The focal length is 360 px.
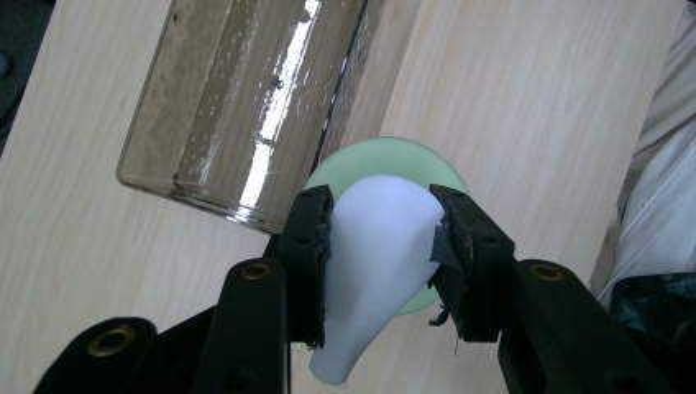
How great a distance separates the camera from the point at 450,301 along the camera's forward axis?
87 mm

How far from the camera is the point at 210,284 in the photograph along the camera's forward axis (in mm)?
351

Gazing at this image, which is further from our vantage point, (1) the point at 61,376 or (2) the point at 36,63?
(2) the point at 36,63

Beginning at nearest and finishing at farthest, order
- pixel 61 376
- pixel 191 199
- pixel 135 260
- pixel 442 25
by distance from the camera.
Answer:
pixel 61 376
pixel 191 199
pixel 442 25
pixel 135 260

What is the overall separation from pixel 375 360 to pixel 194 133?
0.283 metres

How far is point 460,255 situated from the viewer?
0.274 ft

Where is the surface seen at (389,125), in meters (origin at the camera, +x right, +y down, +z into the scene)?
(0.041, -0.067, 0.339)

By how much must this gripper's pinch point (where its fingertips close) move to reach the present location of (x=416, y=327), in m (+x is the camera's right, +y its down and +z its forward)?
(0.054, 0.115, 0.216)

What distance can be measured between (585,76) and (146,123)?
389 millimetres

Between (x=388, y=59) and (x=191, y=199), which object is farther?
(x=388, y=59)

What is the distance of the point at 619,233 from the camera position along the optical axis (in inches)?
12.67

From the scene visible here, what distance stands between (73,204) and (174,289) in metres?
0.145

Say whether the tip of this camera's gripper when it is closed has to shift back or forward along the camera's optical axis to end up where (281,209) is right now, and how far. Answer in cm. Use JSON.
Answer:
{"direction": "forward", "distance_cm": 23.5}

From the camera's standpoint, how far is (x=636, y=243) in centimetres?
31.5

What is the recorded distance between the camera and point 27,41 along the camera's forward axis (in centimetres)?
107.7

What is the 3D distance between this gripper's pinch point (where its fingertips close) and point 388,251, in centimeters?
2.0

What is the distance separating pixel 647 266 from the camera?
0.310m

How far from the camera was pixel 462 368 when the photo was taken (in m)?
0.324

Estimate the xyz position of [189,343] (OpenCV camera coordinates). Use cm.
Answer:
(-2.9, 2.7, 6.4)

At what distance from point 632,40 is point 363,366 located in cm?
38.8

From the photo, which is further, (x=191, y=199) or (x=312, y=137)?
(x=312, y=137)

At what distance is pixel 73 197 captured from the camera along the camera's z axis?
0.372 meters

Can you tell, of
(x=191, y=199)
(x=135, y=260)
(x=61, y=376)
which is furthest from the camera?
(x=135, y=260)

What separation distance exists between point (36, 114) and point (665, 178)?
0.629 m

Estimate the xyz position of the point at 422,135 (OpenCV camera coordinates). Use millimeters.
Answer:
(72, -57, 335)

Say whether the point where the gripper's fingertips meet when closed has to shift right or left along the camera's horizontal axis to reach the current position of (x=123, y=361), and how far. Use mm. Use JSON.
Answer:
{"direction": "left", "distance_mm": 43}

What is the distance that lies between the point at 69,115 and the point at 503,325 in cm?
45.9
